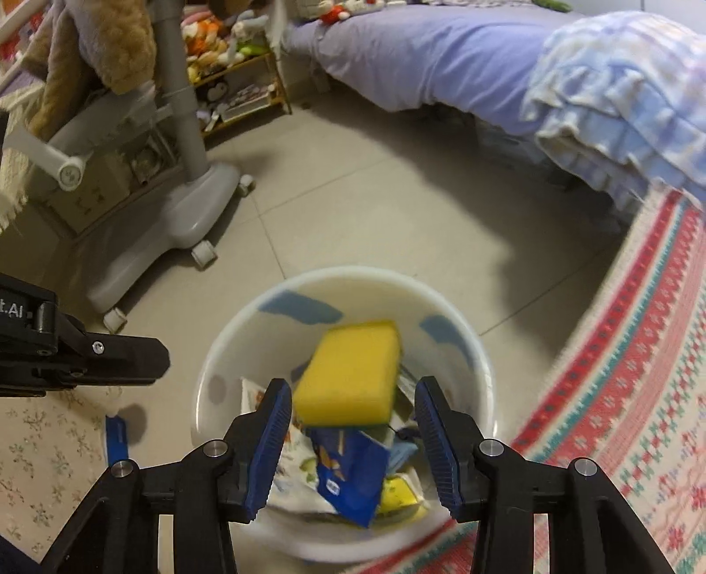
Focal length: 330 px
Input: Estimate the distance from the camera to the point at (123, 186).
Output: 113.9 cm.
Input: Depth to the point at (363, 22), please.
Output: 73.7 cm.
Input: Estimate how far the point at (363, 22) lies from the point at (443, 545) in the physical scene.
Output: 113.2 cm.
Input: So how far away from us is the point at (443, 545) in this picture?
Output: 11.7 cm.
